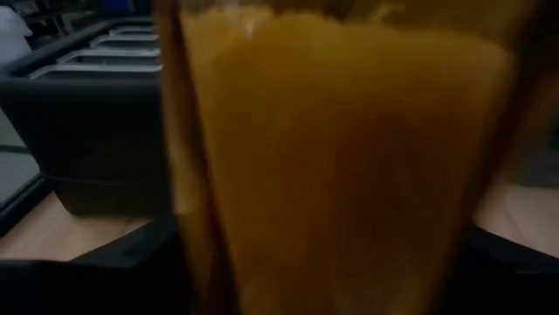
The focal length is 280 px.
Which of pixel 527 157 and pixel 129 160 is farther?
pixel 527 157

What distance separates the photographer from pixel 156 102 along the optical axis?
0.776ft

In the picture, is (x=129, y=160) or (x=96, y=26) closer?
(x=129, y=160)

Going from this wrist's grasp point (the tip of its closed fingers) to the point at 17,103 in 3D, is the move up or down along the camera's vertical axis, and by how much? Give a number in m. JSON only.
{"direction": "up", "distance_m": 0.069}

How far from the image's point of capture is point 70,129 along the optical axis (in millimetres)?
256

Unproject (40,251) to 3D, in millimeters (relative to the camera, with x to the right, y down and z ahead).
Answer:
(-252, 95, 293)

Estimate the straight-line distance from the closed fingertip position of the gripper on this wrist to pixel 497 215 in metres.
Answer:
0.328

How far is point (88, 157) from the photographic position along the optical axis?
27.4 centimetres

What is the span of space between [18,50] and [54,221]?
2994mm

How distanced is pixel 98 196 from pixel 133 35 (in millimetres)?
212

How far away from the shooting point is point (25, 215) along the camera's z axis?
0.330 metres

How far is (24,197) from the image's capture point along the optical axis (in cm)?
33.8

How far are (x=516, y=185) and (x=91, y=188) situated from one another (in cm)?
51.4

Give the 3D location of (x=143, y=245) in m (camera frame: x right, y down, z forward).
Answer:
(-0.032, 0.020, 0.065)

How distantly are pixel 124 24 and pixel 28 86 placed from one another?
0.213 metres

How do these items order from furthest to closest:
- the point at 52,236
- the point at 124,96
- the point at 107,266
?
the point at 52,236 > the point at 124,96 > the point at 107,266

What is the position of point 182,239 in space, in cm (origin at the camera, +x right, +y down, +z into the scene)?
(-2.6, 2.1, 7.5)

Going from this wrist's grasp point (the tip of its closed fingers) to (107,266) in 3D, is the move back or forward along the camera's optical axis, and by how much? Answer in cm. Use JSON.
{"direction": "back", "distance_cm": 5.4}

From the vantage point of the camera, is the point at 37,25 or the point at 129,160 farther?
the point at 37,25

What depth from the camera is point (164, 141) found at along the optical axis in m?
0.259

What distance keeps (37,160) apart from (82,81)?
117 mm

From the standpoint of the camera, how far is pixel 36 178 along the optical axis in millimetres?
362

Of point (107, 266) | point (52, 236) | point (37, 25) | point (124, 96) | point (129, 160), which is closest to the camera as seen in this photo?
point (107, 266)

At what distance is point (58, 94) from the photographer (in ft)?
0.774

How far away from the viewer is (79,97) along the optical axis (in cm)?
23.6

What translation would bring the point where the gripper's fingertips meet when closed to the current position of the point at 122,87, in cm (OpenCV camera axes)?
(-14.2, -8.0, 12.4)

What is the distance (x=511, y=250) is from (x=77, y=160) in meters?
0.334
